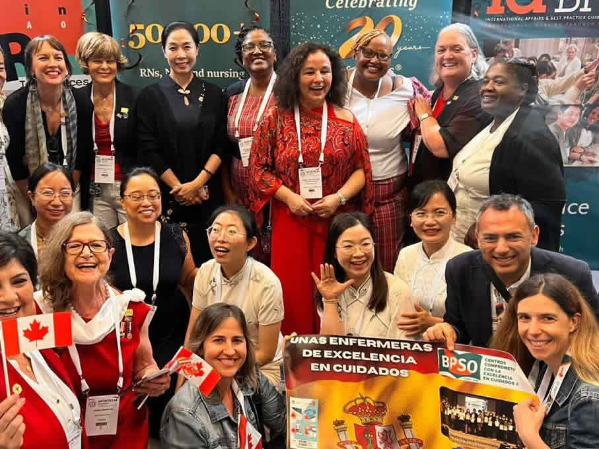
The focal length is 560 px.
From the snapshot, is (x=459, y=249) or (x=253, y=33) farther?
(x=253, y=33)

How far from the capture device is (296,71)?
131 inches

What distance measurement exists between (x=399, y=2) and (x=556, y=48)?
1.44 meters

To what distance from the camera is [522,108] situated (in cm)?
309

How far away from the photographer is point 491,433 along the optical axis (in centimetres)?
187

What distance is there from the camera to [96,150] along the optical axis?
384 cm

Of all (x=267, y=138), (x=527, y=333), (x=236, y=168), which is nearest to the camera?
(x=527, y=333)

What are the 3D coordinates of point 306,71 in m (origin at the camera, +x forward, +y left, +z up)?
(3.30, -0.04, 0.90)

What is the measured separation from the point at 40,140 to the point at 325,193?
1.92 metres

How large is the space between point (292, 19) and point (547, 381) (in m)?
3.78

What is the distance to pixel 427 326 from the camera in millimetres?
2738

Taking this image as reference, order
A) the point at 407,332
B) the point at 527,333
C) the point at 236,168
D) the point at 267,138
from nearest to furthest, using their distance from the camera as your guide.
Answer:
the point at 527,333 → the point at 407,332 → the point at 267,138 → the point at 236,168

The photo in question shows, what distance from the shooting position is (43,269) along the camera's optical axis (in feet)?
7.23

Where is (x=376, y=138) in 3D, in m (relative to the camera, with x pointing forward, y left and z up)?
(3.60, -0.48, 0.54)

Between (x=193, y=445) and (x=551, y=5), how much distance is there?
15.1ft

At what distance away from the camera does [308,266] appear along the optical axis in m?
3.46

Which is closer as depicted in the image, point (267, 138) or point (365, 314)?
point (365, 314)

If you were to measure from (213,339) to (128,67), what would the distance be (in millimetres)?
3391

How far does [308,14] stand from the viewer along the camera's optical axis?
191 inches

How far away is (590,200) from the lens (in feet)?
17.3

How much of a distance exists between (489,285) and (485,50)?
3176mm

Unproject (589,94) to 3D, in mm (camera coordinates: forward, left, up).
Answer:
(5053, -2521, 1131)

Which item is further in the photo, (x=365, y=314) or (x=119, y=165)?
(x=119, y=165)
